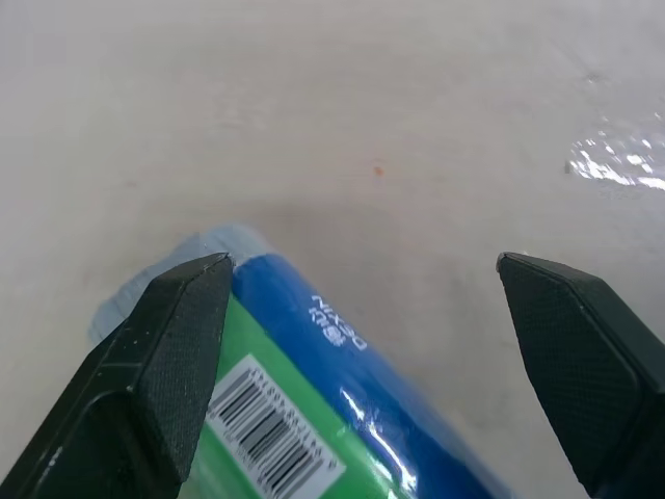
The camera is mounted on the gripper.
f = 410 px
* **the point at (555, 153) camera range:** 13.7 centimeters
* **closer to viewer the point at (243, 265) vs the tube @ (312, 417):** The tube @ (312, 417)
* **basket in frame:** No
